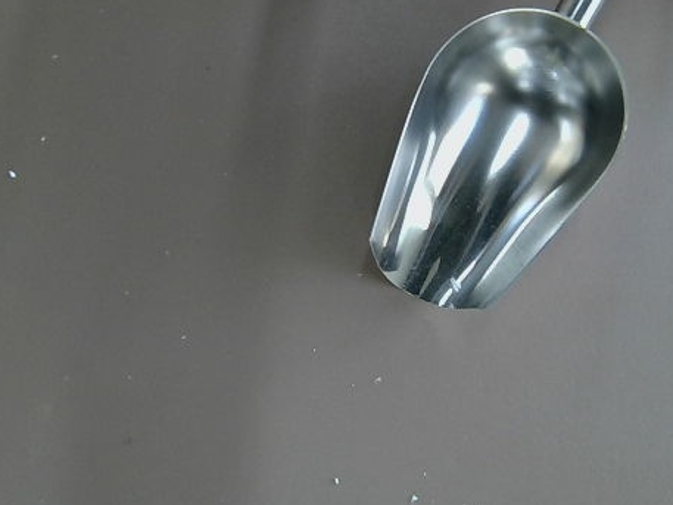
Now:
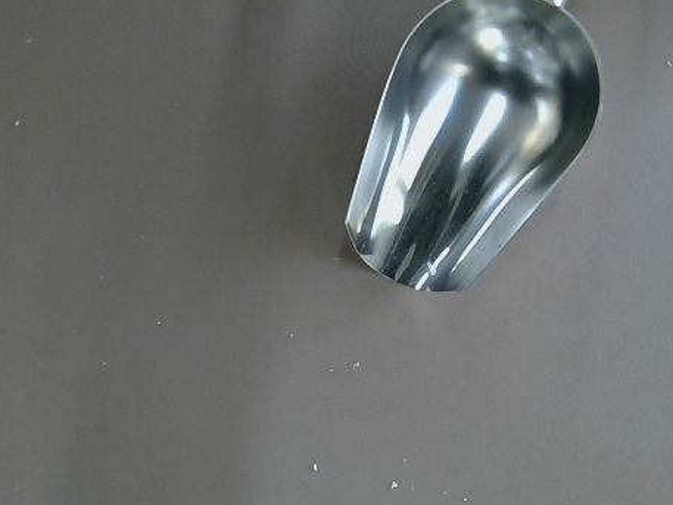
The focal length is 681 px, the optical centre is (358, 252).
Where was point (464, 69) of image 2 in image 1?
[489, 88]
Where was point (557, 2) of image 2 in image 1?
[583, 24]
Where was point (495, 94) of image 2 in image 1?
[519, 113]
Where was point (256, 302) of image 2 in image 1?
[280, 317]
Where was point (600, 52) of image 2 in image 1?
[624, 73]
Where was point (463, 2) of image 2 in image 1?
[488, 22]
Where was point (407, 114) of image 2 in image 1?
[432, 131]
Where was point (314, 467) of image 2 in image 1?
[335, 480]
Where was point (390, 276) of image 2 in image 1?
[414, 292]
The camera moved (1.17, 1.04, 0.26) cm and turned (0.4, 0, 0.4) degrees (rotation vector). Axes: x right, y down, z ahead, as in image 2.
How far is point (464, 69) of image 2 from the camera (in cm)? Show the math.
Same point in image 1: (489, 88)
Lens distortion: small
Without the rotation = (489, 88) rotated by (-0.4, 0, -0.4) degrees = (488, 92)
Shift in x = 488 - 464 = 24 px
Pixels from centre = 488 - 358 = 130 px
Depth = (focal length * move right - pixels from centre * move ahead) / shift = (681 * 1.17 - 130 * 0.26) / 24 = (796.77 - 33.8) / 24 = 762.97 / 24 = 31.8 cm
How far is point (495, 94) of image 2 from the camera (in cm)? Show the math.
Same point in image 1: (519, 113)
Lens distortion: small
Without the rotation = (519, 113) rotated by (-0.4, 0, -0.4) degrees = (518, 117)
Shift in x = 518 - 495 = 23 px
Pixels from centre = 518 - 358 = 160 px
Depth = (focal length * move right - pixels from centre * move ahead) / shift = (681 * 1.17 - 160 * 0.26) / 23 = (796.77 - 41.6) / 23 = 755.17 / 23 = 32.8 cm
